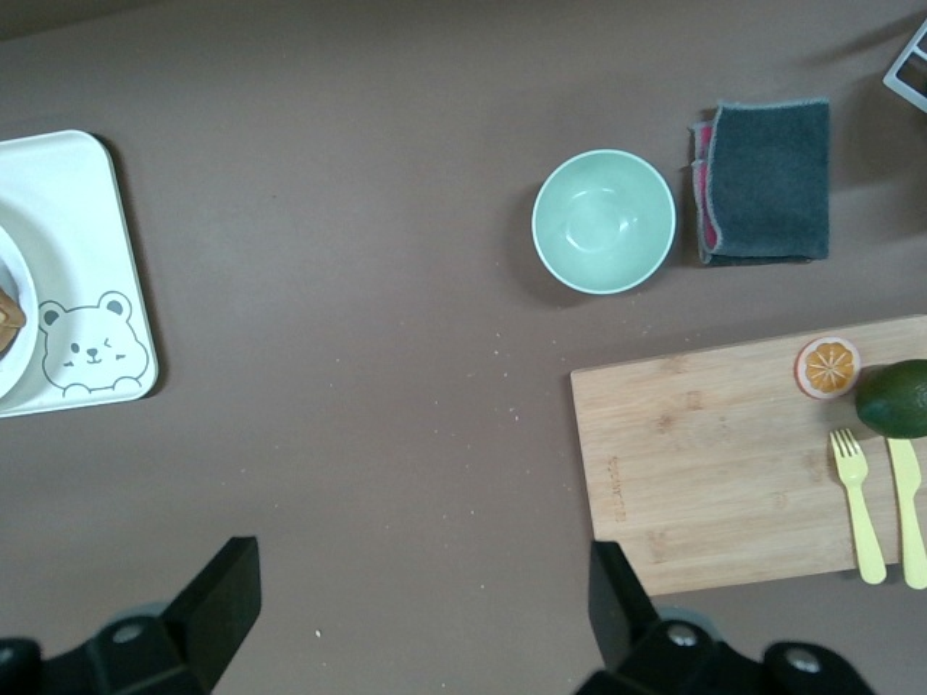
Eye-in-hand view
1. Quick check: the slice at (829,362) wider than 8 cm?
No.
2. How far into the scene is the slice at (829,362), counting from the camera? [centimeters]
Roughly 51.1 cm.
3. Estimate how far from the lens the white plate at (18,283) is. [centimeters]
Its depth is about 56.7 cm.
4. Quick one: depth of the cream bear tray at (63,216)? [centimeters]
Looks like 55.3 cm.
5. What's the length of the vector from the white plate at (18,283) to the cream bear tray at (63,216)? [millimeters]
I get 87 mm.
